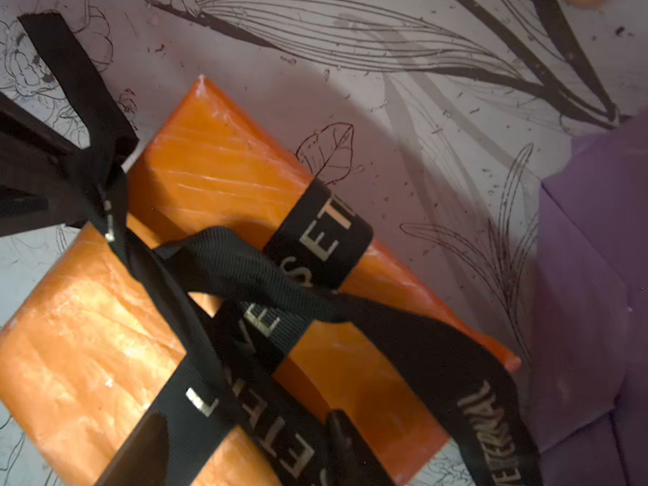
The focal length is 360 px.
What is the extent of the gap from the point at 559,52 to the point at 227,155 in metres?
0.183

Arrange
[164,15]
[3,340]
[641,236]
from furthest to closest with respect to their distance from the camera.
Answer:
1. [164,15]
2. [641,236]
3. [3,340]

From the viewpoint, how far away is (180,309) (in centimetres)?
9.9

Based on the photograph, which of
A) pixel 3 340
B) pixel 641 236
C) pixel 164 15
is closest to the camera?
pixel 3 340

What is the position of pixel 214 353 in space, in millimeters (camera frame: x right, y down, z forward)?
(-32, 30, 101)

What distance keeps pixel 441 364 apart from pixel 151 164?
106mm

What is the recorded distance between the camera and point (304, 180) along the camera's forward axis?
4.51 inches

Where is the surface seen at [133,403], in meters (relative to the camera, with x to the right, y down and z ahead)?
(-0.064, 0.050, 0.110)

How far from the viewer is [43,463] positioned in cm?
18.4

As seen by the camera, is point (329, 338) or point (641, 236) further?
point (641, 236)

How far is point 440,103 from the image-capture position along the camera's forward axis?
20.3 centimetres

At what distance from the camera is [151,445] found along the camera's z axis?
0.249ft

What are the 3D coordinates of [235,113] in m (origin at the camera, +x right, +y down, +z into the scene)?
(-0.030, -0.040, 0.115)

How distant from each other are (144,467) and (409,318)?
7.7cm

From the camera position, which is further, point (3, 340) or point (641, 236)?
point (641, 236)

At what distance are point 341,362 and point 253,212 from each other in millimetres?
51

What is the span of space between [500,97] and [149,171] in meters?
0.178

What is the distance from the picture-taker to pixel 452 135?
20.2 centimetres

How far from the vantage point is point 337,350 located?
0.114m

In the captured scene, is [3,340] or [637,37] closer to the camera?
[3,340]

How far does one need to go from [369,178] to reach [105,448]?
0.164 meters

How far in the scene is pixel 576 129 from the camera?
0.671 ft

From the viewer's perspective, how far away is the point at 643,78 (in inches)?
8.14
